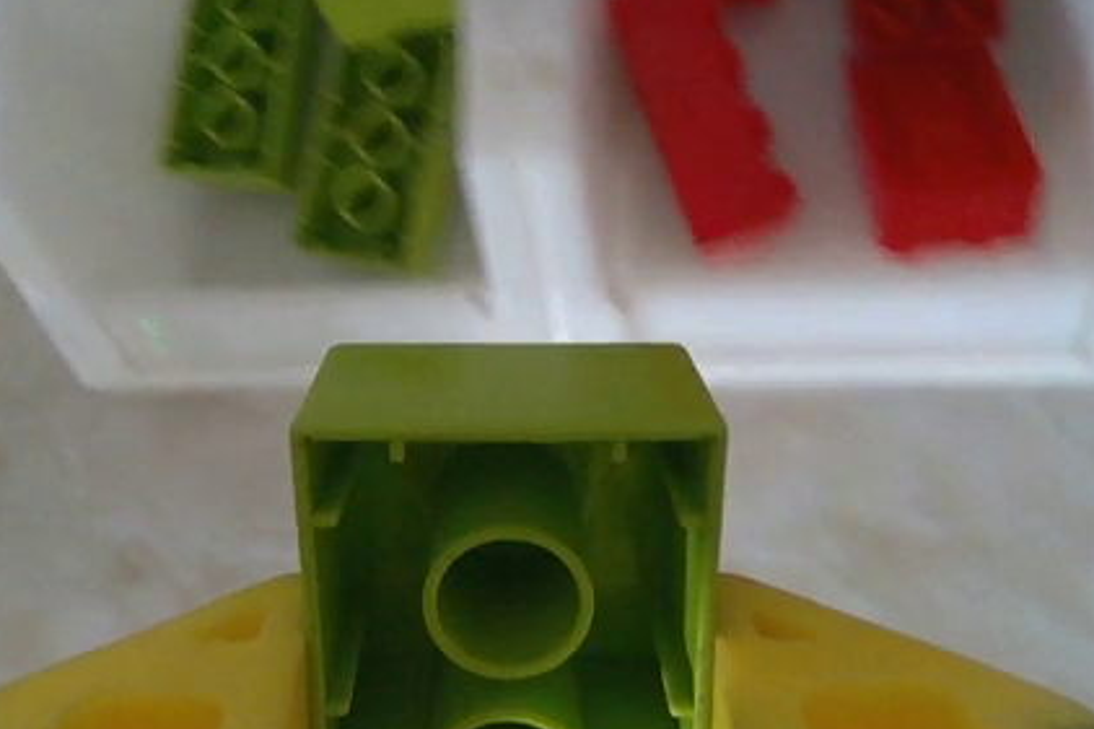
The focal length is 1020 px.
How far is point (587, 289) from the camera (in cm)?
20.5
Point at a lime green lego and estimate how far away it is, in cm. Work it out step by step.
Pixel: (252, 35)
Edge pixels: (184, 50), (312, 72)
Apparent span = sqrt((312 - 184)^2 + (72 - 50)^2) = 130 px
Physical span ≈ 3.5 cm
Depth = focal length * physical span / apparent span = 1020 * 3.5 / 130 = 27.5 cm
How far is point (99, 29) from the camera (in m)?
0.249
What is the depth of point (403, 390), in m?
0.087
